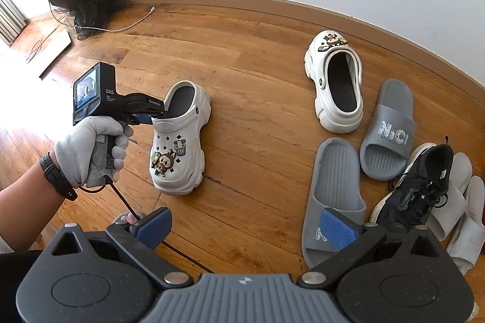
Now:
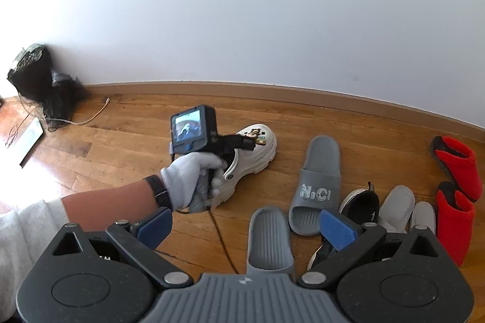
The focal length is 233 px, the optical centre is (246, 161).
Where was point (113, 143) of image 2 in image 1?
[155, 50]
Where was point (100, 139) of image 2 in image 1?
[140, 46]
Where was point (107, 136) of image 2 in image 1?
[148, 42]
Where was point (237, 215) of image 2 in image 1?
[302, 141]
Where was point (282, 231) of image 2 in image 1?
[352, 169]
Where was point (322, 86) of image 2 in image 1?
[400, 32]
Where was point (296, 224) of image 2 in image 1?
[367, 164]
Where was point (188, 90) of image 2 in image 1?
[251, 5]
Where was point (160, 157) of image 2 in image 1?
[213, 67]
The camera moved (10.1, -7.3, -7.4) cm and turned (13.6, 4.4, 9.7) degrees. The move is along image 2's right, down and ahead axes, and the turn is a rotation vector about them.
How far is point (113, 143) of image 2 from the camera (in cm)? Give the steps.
In image 1: (155, 50)
Lens distortion: too large to triangulate
Depth by eye ≈ 72.1 cm
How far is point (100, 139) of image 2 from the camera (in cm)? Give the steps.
In image 1: (140, 46)
Lens distortion: too large to triangulate
Depth by eye ≈ 74.4 cm
